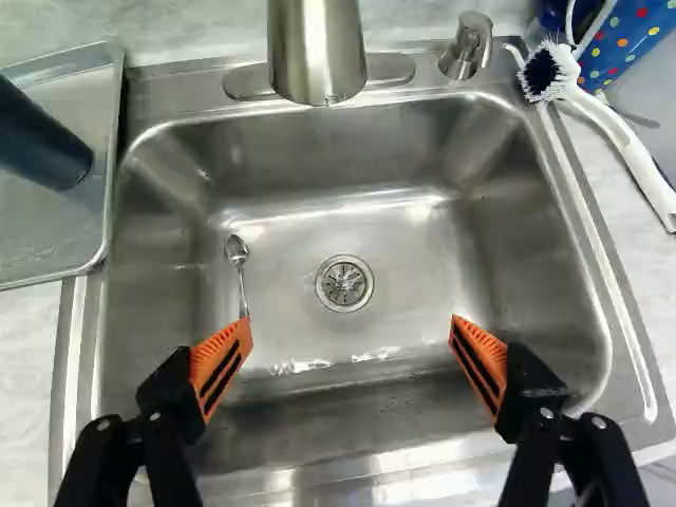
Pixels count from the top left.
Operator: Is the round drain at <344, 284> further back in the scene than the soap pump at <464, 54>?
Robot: yes
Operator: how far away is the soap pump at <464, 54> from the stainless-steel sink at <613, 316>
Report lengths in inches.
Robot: 14.5 inches
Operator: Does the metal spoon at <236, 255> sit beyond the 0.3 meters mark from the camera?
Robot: yes
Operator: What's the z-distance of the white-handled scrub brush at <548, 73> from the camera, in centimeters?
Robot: 30.5 centimeters
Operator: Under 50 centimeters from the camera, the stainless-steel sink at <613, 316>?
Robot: yes
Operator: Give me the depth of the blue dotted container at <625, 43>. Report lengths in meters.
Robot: 0.272 meters
